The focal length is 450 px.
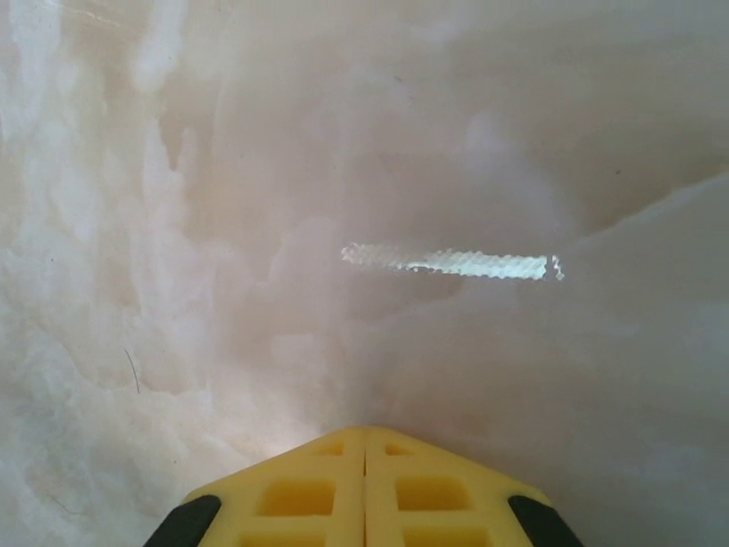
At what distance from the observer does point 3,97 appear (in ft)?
0.463

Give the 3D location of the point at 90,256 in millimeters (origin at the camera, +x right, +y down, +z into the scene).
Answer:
(-82, -6, 132)

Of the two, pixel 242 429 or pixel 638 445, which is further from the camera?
pixel 242 429

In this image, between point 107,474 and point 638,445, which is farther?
point 107,474

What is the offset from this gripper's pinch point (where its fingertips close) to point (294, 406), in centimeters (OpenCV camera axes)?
(-1.7, -0.6, 0.9)

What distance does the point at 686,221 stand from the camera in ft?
0.201

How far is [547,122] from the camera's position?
0.067 metres

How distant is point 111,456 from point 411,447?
0.379ft

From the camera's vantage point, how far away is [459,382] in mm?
81

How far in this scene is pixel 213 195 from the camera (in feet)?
0.339

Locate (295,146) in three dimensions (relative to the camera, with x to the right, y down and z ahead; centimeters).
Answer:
(-1.4, -2.7, 9.0)

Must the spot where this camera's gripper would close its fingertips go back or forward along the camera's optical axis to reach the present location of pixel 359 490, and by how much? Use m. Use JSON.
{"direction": "back", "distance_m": 0.028}

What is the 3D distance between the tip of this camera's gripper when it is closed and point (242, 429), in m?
0.037

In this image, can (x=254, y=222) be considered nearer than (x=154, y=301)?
Yes

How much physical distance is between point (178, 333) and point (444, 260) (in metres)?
0.076

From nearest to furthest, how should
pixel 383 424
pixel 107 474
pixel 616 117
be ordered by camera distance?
pixel 616 117, pixel 383 424, pixel 107 474

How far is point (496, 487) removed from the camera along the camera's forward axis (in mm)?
66

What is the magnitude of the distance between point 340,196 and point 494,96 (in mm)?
33

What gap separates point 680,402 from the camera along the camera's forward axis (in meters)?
0.065

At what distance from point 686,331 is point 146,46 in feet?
0.409

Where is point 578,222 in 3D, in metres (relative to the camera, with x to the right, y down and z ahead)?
(0.032, -0.008, 0.068)

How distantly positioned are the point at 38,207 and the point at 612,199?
16.1 centimetres

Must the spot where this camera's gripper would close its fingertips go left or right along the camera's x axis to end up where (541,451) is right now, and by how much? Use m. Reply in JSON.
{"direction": "right", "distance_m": 0.030}

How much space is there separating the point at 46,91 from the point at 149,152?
0.049 meters

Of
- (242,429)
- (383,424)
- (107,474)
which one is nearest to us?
(383,424)

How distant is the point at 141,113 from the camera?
0.364 feet

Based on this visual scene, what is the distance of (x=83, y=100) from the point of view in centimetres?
12.2
